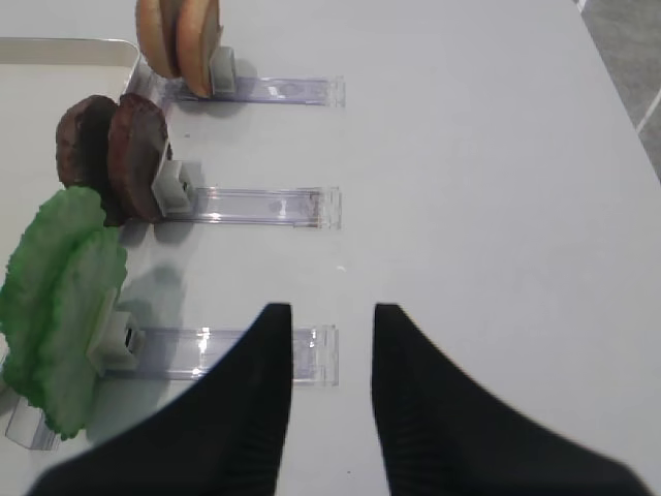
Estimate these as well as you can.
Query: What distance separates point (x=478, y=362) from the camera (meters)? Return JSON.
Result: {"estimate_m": 0.31}
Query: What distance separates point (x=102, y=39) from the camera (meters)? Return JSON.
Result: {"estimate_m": 0.46}
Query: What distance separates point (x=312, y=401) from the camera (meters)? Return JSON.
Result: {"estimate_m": 0.29}
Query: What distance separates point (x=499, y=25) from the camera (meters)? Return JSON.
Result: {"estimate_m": 0.56}
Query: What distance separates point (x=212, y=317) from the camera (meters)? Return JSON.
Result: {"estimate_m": 0.32}
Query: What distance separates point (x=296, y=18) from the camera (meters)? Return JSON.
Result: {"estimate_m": 0.54}
